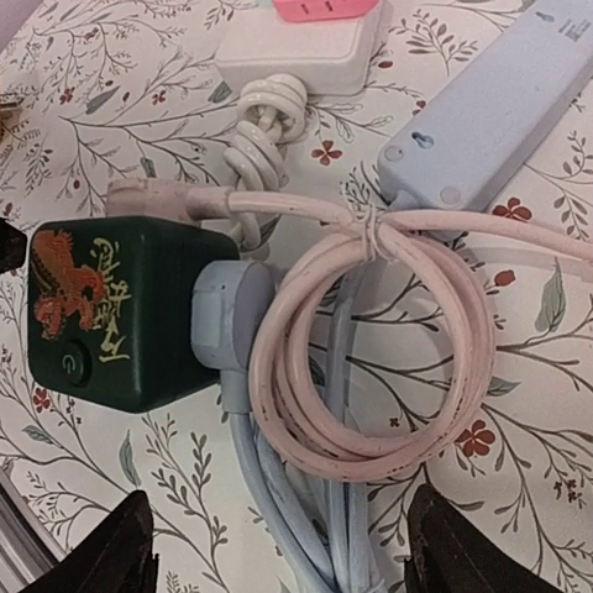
Query: Between the claim that the light blue power strip located at <496, 105> is further left than the white strip located at <298, 50> and the claim that the white strip located at <298, 50> is further left than the light blue power strip located at <496, 105>, which is mistaken, the second claim or the first claim?
Result: the first claim
Query: If the image were flipped horizontally, which would be further left, the light blue plug or the light blue power strip located at <496, 105>?
Result: the light blue power strip
Query: Suppose scene points in front of the lens get negative z values. Which object's z is the minimum of the two, the light blue plug or the white strip located at <298, 50>?
Result: the white strip
